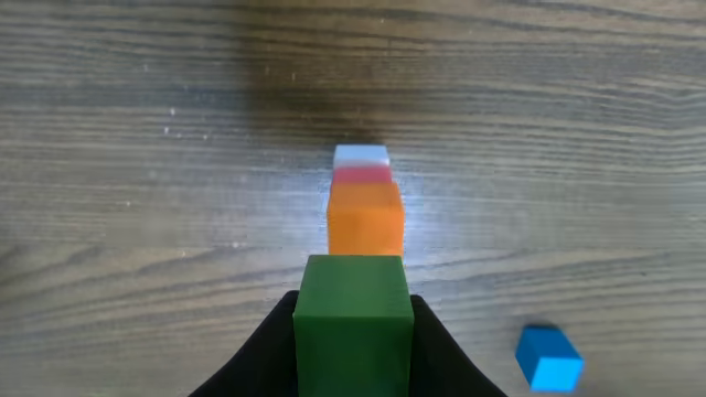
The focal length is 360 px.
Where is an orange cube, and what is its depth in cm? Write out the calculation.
Location: (366, 208)
Opposite edges: (328, 219), (403, 219)
Apparent size = 403 - 328 = 75 px
Actual size ~ 2.6 cm
Distance = focal length * actual size / apparent size = 360 * 2.6 / 75 = 12.5 cm
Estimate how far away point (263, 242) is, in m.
0.21
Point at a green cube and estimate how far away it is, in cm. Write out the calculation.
Location: (354, 315)
Opposite edges: (295, 326), (413, 326)
Apparent size = 413 - 295 = 118 px
Actual size ~ 2.8 cm
Distance = focal length * actual size / apparent size = 360 * 2.8 / 118 = 8.5 cm
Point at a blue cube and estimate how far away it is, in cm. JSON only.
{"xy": [549, 362], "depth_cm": 21.3}
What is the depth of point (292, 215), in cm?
20.6
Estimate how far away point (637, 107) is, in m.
0.18
